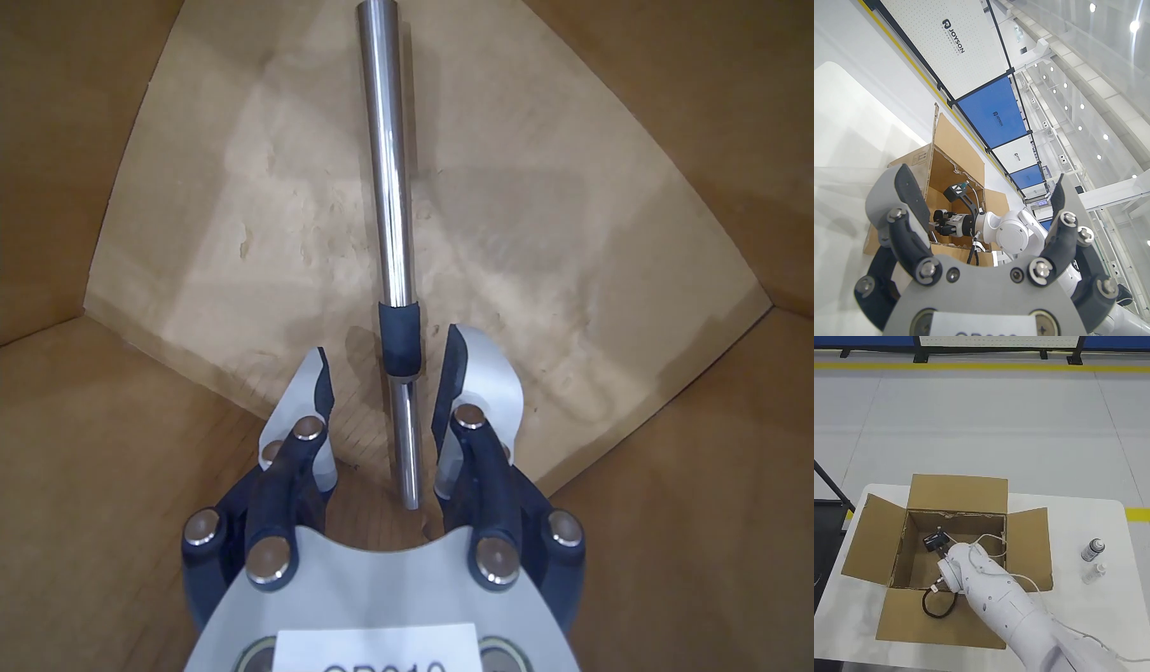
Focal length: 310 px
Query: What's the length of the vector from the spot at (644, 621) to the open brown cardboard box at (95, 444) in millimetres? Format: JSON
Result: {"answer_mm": 243}
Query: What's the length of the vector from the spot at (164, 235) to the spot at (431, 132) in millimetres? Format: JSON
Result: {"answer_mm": 125}
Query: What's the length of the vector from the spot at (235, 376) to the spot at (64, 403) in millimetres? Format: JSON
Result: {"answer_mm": 71}
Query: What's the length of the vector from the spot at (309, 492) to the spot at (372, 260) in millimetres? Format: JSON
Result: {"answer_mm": 95}
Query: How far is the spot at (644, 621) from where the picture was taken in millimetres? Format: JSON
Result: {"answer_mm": 114}
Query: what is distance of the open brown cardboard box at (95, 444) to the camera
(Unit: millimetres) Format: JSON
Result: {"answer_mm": 124}
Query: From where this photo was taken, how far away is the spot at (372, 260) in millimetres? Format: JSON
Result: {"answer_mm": 139}
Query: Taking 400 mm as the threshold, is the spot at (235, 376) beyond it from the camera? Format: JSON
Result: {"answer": false}
